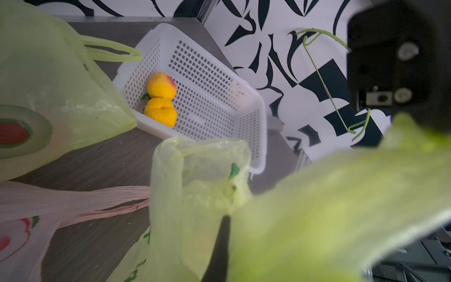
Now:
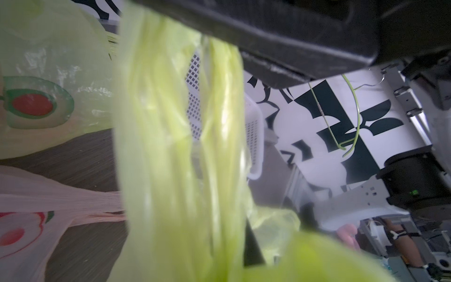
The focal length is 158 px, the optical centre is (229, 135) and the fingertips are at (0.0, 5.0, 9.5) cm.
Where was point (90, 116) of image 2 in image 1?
[73, 134]
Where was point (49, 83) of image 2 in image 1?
[18, 108]
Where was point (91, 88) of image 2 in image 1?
[67, 107]
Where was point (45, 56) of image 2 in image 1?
[8, 81]
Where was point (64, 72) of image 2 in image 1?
[33, 94]
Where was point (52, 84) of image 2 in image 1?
[22, 109]
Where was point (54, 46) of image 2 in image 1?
[17, 67]
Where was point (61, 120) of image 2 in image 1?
[41, 144]
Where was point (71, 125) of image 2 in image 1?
[54, 147]
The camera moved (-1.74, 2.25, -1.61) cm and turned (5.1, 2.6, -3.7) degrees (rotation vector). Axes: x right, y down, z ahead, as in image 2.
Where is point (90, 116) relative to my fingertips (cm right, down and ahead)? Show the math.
In image 1: (73, 134)
Lens distortion: small
Corrected for the turn = (73, 134) rotated by (-5.1, -2.6, 3.7) degrees = (58, 138)
Disparity in x = 58 − 90 = -32 px
Pixels from centre = 58 − 229 = -171 px
Depth = (focal length × move right − pixels from centre × move ahead) / disparity = (158 × (-1.74) − (-171) × (-1.61)) / (-32) = (-274.92 − 275.31) / (-32) = -550.23 / (-32) = 17.2 cm
Right of the camera = (x − centre x) × depth / focal length = (90 − 229) × 17.2 / 158 = -15.1 cm
Down from the camera = (y − centre y) × depth / focal length = (116 − 135) × 17.2 / 158 = -2.1 cm
Offset = (right, down, depth) − fingertips = (-15.1, -2.1, 17.2) − (0.0, 5.0, 9.5) = (-15.1, -7.1, 7.7) cm
Would closing now pinch that exact spot? no
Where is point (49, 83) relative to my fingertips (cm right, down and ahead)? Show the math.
In image 1: (18, 108)
Lens distortion: small
Corrected for the turn = (18, 108) rotated by (-5.1, -2.6, 3.7) degrees = (2, 107)
Disparity in x = 2 − 49 = -47 px
Pixels from centre = 2 − 229 = -227 px
Depth = (focal length × move right − pixels from centre × move ahead) / disparity = (158 × (-1.74) − (-227) × (-1.61)) / (-47) = (-274.92 − 365.47) / (-47) = -640.39 / (-47) = 13.6 cm
Right of the camera ≈ -15.6 cm
Down from the camera ≈ -4.2 cm
Offset = (right, down, depth) − fingertips = (-15.6, -4.2, 13.6) − (0.0, 5.0, 9.5) = (-15.6, -9.2, 4.1) cm
Would closing now pinch that exact spot? no
